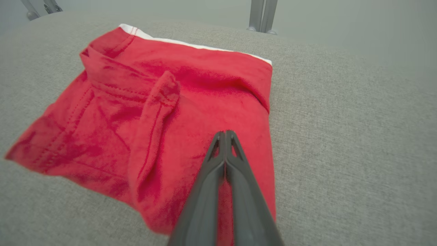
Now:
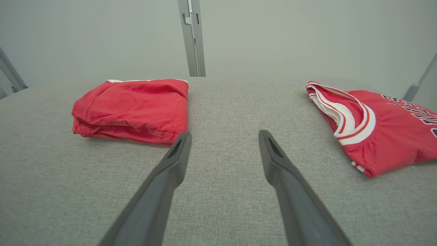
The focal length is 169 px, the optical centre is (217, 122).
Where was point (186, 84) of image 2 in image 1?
[271, 72]
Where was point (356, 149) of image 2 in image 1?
out of view
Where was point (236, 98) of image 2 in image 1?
[362, 120]
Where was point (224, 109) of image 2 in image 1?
[342, 153]
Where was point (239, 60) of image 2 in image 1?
[334, 9]
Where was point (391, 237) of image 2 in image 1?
out of view
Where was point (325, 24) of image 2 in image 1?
out of view
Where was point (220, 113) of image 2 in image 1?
[334, 163]
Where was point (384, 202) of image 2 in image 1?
out of view
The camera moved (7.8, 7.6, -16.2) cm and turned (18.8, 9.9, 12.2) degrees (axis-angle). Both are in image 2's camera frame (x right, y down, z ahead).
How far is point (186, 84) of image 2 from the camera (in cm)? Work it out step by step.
In image 1: (271, 72)
Lens distortion: small
Corrected for the turn = (271, 72) rotated by (-18.8, -9.9, -12.2) degrees = (233, 123)
Disparity in x = 233 - 186 = 47 px
Pixels from centre = 233 - 217 = 16 px
Depth = (focal length × move right - pixels from centre × move ahead) / disparity = (169 × 7.8 - 16 × (-16.2)) / 47 = (1318.2 - (-259.2)) / 47 = 1577.4 / 47 = 33.6 cm
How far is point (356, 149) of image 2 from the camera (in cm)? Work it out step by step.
In image 1: out of view, so can't triangulate
Depth by eye ≈ 21.2 cm
